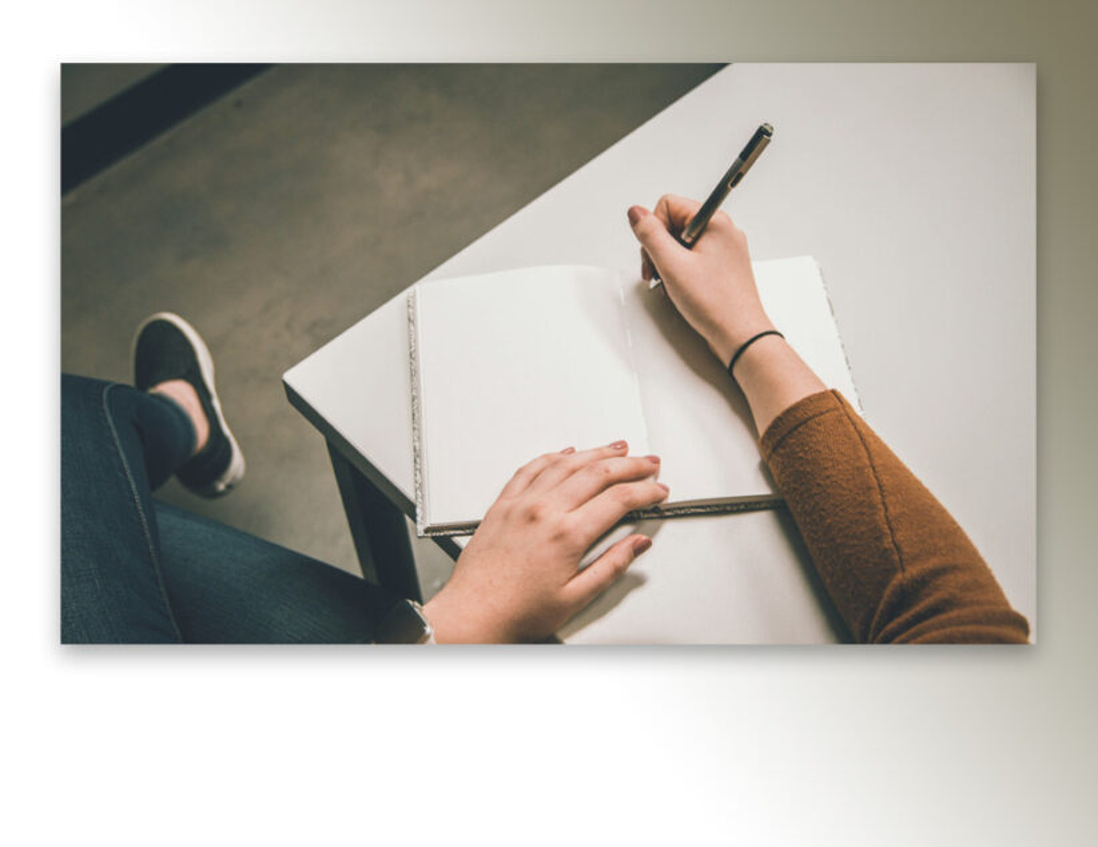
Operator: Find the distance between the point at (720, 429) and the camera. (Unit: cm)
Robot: 76.4
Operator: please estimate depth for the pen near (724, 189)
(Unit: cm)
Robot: 77.9
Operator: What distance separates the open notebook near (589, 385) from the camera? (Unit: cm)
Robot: 77.6
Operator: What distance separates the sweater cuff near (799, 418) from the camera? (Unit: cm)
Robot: 74.4
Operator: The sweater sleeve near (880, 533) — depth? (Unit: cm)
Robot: 73.6
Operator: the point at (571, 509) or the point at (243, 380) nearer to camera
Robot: point at (571, 509)
